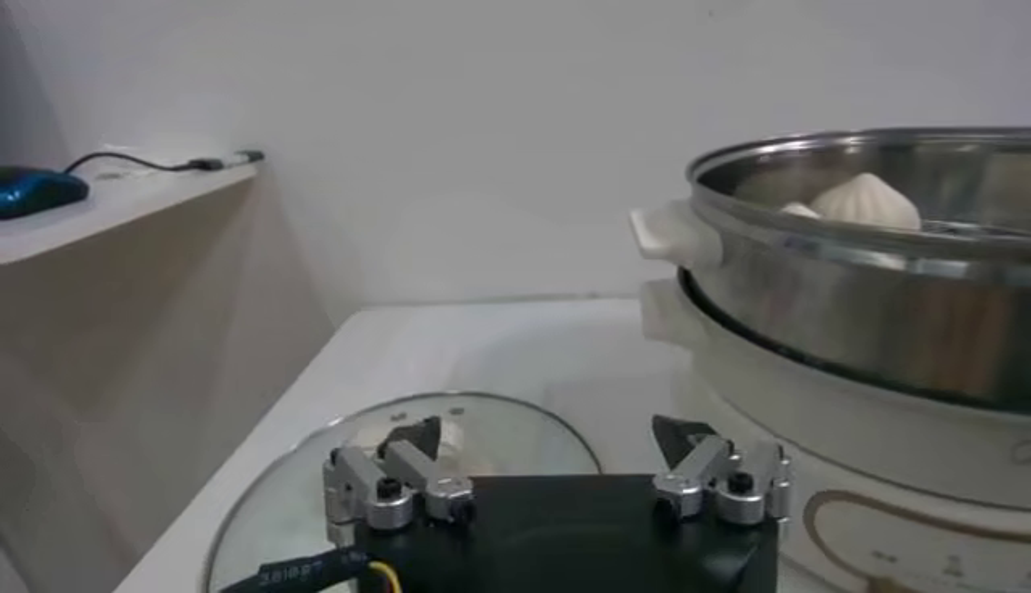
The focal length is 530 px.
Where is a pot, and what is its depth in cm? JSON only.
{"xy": [893, 308], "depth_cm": 22.2}
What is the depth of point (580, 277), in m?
0.70
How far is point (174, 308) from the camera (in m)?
0.76
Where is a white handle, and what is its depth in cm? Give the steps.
Location: (679, 239)
Opposite edges: (638, 246), (715, 229)
Apparent size = √((715 − 638)² + (246 − 229)²) = 79 px
Physical size ≈ 4.4 cm
Depth = focal length × physical size / apparent size = 530 × 4.4 / 79 = 29.5 cm
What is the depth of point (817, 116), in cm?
58.8
